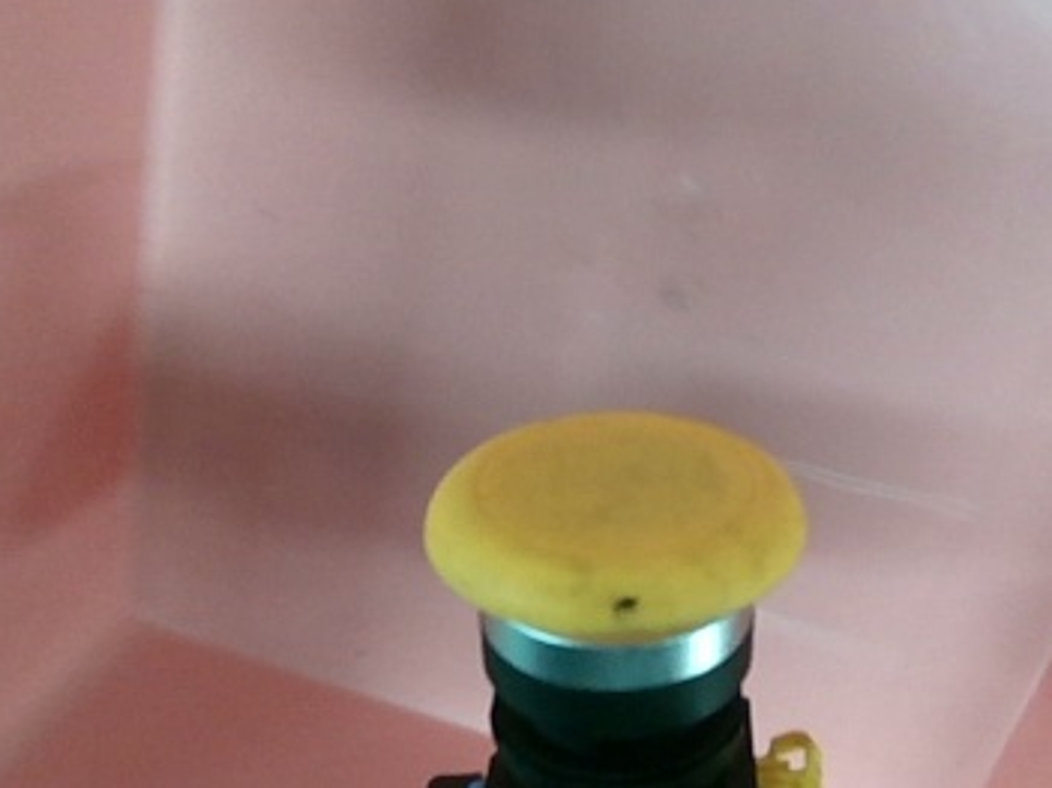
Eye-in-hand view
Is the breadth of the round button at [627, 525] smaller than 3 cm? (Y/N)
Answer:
N
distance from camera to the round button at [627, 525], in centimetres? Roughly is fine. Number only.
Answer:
13
